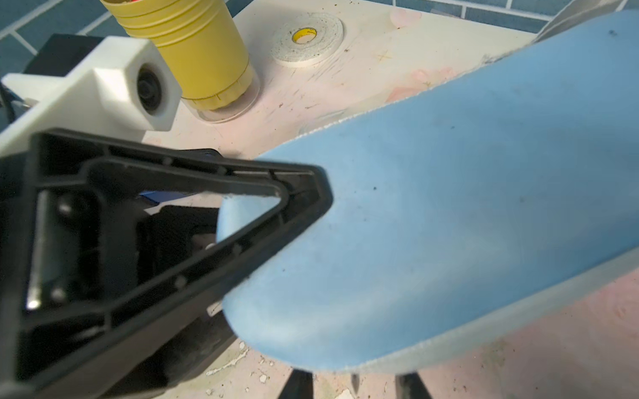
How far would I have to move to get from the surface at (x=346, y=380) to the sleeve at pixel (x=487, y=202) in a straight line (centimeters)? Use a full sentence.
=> The sleeve at pixel (x=487, y=202) lies at a distance from the surface at (x=346, y=380) of about 20.5 cm.
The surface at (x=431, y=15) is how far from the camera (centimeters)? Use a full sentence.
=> Looking through the camera, the surface at (x=431, y=15) is about 45.6 cm away.
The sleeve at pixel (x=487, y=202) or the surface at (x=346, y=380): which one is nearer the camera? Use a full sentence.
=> Of the surface at (x=346, y=380) and the sleeve at pixel (x=487, y=202), the one nearer the lens is the sleeve at pixel (x=487, y=202).
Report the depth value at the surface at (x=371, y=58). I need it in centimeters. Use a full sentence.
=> Measured from the camera, the surface at (x=371, y=58) is 43.6 cm away.
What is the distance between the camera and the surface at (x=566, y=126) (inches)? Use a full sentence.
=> The range from the camera to the surface at (x=566, y=126) is 3.4 in.
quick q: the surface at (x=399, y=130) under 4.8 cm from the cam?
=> no
